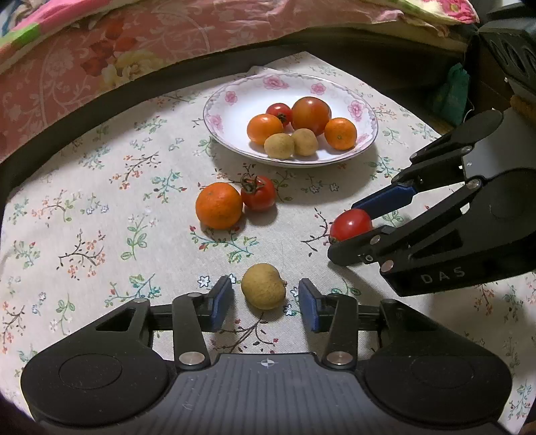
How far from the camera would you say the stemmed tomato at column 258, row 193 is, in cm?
Approx. 18.3 cm
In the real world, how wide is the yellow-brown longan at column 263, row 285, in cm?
Approx. 2.5 cm
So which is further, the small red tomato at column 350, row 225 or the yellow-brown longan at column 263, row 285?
The small red tomato
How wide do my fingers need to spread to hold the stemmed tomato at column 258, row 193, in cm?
Approx. 2.7 cm
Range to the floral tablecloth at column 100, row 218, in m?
Approx. 0.195 m
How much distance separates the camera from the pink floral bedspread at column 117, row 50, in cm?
Approx. 21.6 cm
